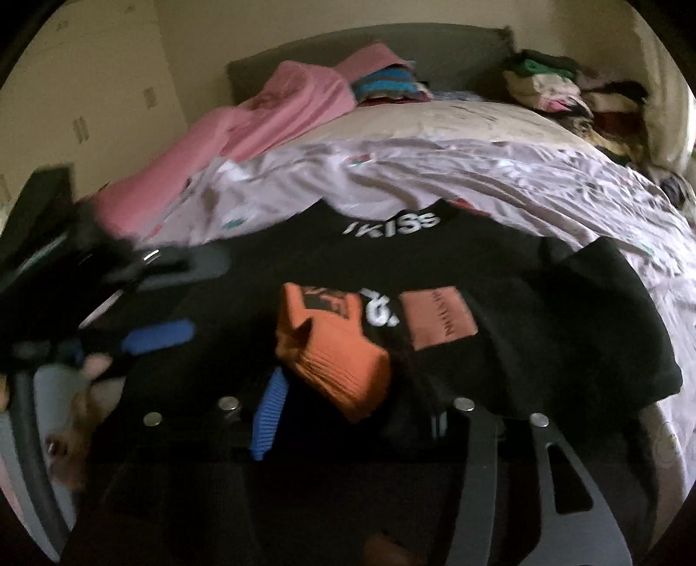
Please report the distance between the lens and the spot at pixel (415, 199). Roughly is fine. Reply in plain English.
The depth is 291 mm.
Report the depth value at the spot at pixel (364, 87). Roughly is fine. Reply in plain English.
Roughly 1170 mm.
I'm wondering how far the spot at pixel (415, 199) is from the spot at pixel (184, 243). Roughly is fine. Reply in plain English.
Estimated: 325 mm.
The spot at pixel (148, 174) vs the spot at pixel (175, 374): how much deeper into the scene is the first? Roughly is fine. Reply in plain English.
It's 302 mm deeper.
Not the pixel distance, the real one: how far is the spot at pixel (178, 155) from the spot at pixel (488, 78)? Roughly is fine. Reply in plain English.
Estimated: 1857 mm.
